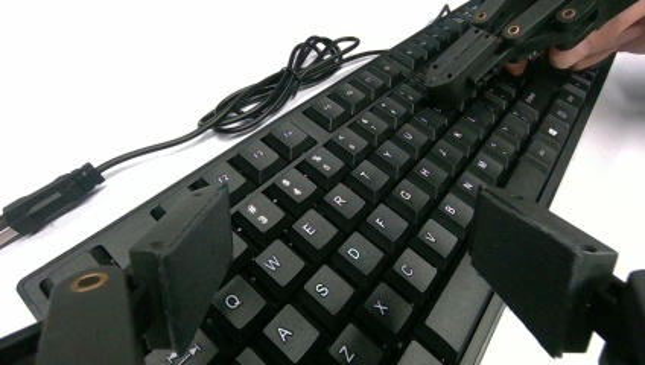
depth from camera for the spot at pixel [636, 174]
Round it. Write numbers in words.
twenty-one centimetres
Length of the straight line joining the spot at pixel [31, 53] and the spot at pixel [542, 294]? Round it. Write numbers in words.
twenty-seven centimetres
I want to know how far the spot at pixel [542, 294] is from the camera. Round it. Write numbers in words.
seven centimetres
